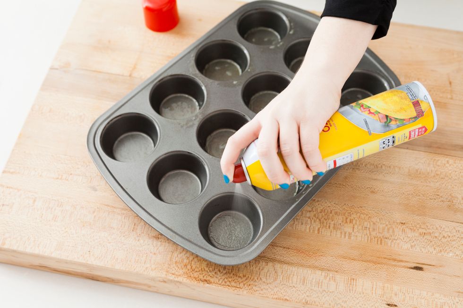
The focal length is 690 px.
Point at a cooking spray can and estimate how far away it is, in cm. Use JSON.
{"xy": [357, 130], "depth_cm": 66.3}
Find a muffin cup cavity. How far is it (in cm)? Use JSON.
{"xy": [230, 221], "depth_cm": 77.2}
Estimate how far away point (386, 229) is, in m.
0.744
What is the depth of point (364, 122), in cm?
66.7
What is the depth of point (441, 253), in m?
0.729
